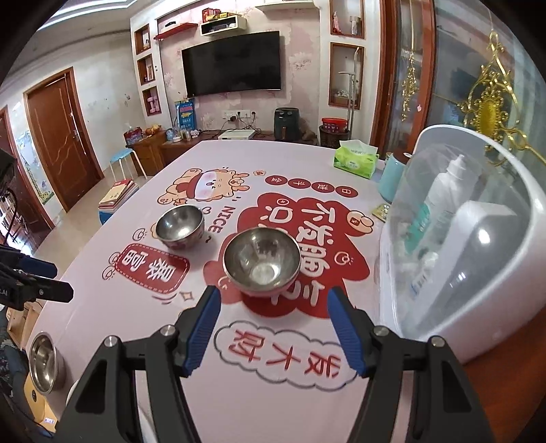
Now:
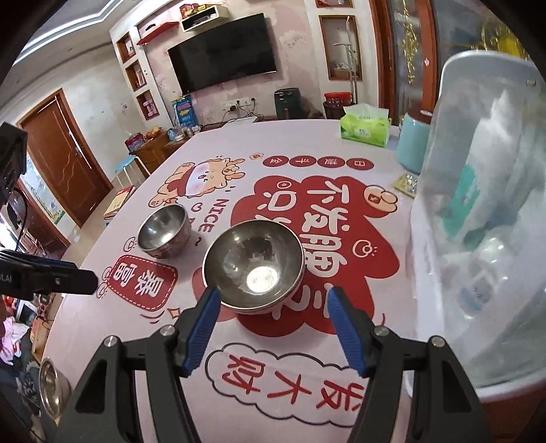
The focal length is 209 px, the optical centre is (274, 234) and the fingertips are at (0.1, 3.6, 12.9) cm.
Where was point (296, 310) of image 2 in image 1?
[290, 299]
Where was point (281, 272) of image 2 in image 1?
[281, 269]
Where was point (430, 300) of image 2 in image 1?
[389, 296]
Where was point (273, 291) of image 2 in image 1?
[273, 282]
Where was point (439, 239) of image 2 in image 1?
[399, 254]
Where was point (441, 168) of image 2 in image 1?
[406, 203]
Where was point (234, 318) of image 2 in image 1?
[240, 301]
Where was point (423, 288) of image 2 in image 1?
[384, 288]
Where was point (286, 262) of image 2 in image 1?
[287, 262]
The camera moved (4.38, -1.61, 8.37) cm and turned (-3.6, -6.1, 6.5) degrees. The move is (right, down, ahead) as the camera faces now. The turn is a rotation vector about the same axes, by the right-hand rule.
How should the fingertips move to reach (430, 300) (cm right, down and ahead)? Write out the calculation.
Match in image 1: (389, 296)
Lens distortion: too large to triangulate
Depth ≈ 12.9 cm
Right of the camera ≈ 12.7 cm
Down from the camera ≈ 5.3 cm
From the fingertips = (right, down, depth) − fingertips = (12.7, 5.3, 12.9) − (0.1, 3.6, 12.9) = (12.6, 1.7, 0.0) cm
Would the fingertips close on that exact spot? no
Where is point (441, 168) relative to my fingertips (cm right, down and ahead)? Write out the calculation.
Match in image 1: (406, 203)
Lens distortion: too large to triangulate
Depth ≈ 15.9 cm
Right of the camera ≈ 17.7 cm
Down from the camera ≈ -7.0 cm
From the fingertips = (right, down, depth) − fingertips = (17.7, -7.0, 15.9) − (0.1, 3.6, 12.9) = (17.6, -10.6, 3.0) cm
Would the fingertips close on that exact spot? no
